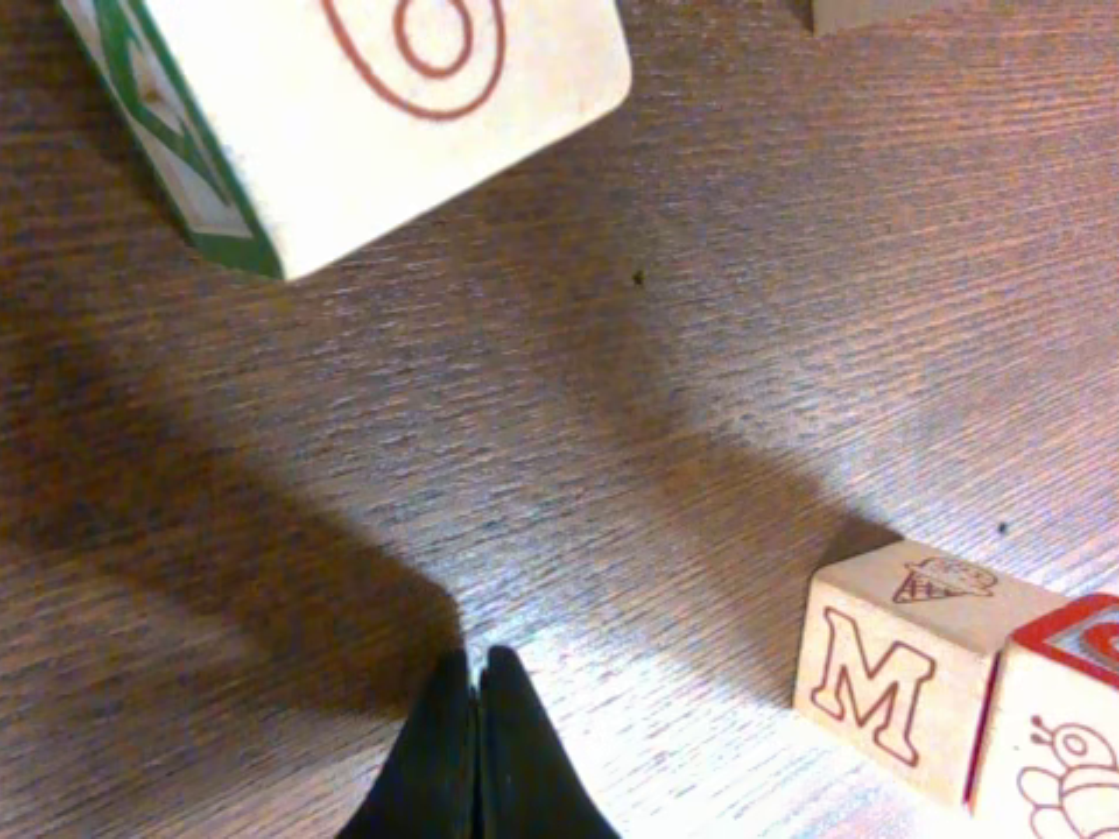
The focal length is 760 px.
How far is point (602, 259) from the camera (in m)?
0.096
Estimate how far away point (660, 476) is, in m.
0.110
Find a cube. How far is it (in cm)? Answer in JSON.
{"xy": [325, 113], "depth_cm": 4.6}
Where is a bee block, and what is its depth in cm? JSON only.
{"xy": [915, 616], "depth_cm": 11.6}
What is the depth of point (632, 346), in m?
0.102
